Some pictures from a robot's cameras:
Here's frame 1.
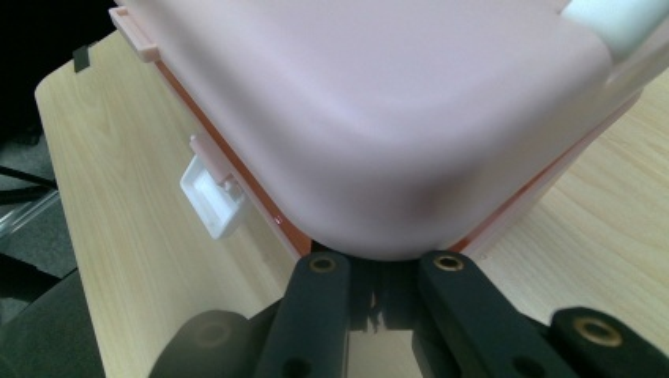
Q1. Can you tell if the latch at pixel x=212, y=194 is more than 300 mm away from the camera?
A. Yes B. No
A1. B.

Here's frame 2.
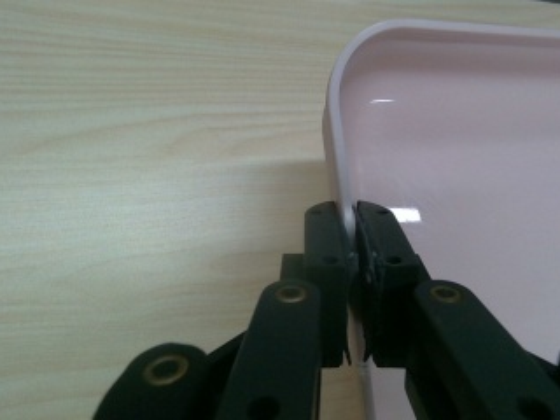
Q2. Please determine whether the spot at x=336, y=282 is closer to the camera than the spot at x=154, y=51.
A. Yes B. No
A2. A.

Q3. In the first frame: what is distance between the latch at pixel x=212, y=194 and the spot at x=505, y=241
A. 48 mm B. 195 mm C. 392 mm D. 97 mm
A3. B.

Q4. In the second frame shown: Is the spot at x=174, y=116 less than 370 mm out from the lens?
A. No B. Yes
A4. B.

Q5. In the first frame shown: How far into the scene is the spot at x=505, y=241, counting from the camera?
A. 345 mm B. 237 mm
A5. B.

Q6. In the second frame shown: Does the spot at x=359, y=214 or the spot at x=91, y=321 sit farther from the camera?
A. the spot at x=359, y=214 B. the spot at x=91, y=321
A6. B.

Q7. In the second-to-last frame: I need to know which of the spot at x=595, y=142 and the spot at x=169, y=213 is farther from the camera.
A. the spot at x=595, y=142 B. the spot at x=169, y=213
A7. B.

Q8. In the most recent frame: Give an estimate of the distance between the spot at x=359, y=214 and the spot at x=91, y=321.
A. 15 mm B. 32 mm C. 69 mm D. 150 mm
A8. D.

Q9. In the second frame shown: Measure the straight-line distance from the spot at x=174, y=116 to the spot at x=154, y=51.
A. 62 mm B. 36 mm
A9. B.

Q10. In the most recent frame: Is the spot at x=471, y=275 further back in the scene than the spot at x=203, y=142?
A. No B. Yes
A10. A.

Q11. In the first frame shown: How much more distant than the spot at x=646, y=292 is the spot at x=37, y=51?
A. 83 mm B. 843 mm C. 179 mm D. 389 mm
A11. B.

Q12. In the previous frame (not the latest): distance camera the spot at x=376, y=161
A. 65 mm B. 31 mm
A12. A.

